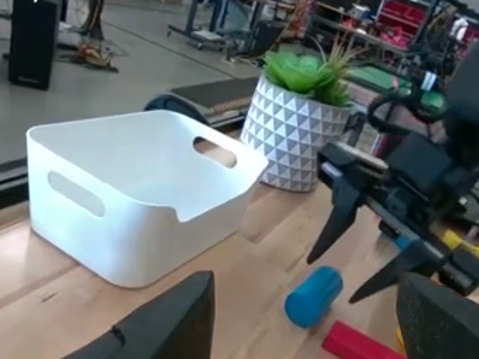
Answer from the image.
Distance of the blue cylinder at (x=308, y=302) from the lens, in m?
0.377 m
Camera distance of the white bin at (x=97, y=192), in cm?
32.8 cm
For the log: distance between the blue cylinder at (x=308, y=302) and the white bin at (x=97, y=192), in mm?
185 mm
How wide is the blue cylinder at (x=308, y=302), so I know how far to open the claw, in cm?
2.9 cm
